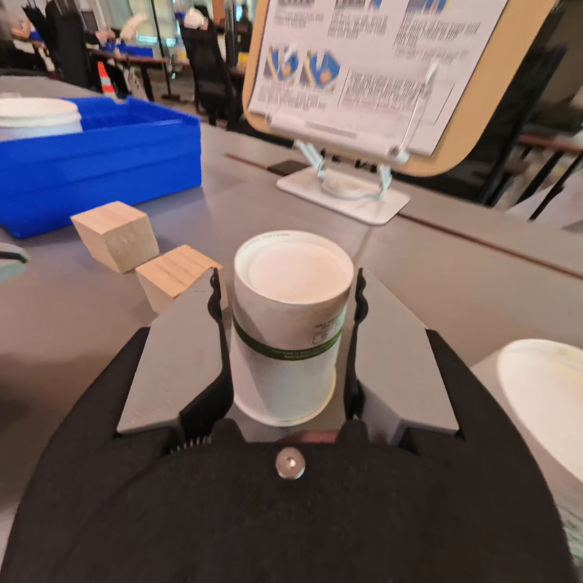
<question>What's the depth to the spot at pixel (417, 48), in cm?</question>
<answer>~28.1 cm</answer>
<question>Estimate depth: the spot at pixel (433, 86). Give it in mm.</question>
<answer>~283 mm</answer>
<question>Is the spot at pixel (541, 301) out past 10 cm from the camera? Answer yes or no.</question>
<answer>yes</answer>
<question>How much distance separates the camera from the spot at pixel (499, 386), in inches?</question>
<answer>~3.6 in</answer>
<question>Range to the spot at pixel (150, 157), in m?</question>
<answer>~0.355 m</answer>
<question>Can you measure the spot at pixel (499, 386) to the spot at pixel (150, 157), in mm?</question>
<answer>~445 mm</answer>
